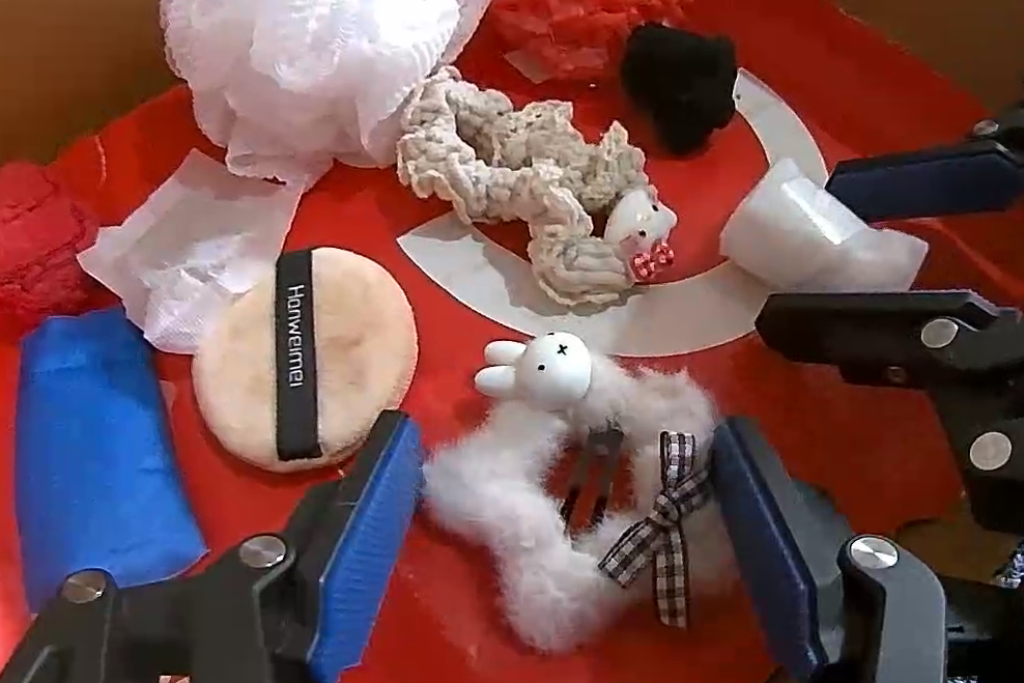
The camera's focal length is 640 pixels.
- Which arrow key, right or left, moves a cursor on this image from the round powder puff toward the plush toy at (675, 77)?
- Right
- Is it accurate to tell a viewer of this photo that the blue pouch sits on the right side of the plush toy?
- No
- Which side edge of the image does the round powder puff manage to be nearer to than the blue pouch, left or right?
- Right
